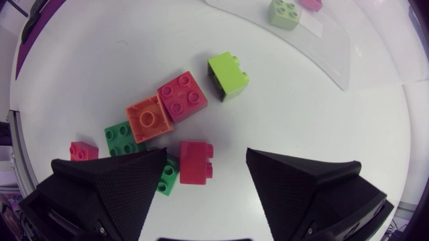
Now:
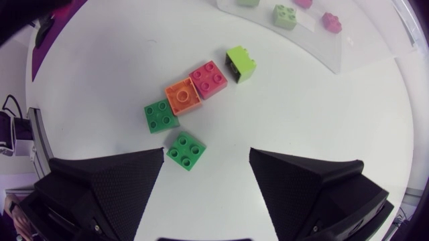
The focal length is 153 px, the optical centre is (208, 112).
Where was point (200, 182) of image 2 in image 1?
[172, 217]
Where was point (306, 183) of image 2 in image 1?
on the gripper
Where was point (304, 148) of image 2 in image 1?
hidden
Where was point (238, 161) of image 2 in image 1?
[218, 199]
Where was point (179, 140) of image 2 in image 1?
hidden
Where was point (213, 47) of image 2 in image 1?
[194, 51]
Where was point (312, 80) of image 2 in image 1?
[317, 99]
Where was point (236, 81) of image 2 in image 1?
[220, 99]
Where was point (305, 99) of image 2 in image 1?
[307, 123]
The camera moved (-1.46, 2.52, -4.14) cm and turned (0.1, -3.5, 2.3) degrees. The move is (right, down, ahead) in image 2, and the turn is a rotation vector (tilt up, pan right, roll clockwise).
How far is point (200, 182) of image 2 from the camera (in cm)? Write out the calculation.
Same point in image 1: (172, 217)
Lens distortion: too large to triangulate
Depth: about 16.8 cm
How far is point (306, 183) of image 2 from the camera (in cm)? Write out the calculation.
Same point in image 1: it moves with the camera, so can't triangulate
Depth: about 4.6 cm
